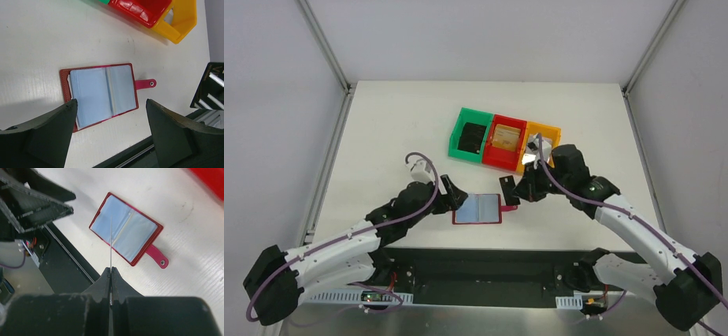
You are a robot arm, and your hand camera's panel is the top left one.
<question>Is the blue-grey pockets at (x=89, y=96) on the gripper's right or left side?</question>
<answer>left</answer>
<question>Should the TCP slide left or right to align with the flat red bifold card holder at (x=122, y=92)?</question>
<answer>right</answer>
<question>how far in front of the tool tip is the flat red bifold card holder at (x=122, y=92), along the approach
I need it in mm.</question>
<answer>88mm</answer>
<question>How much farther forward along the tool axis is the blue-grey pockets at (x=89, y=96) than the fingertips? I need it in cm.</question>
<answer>5.7cm</answer>
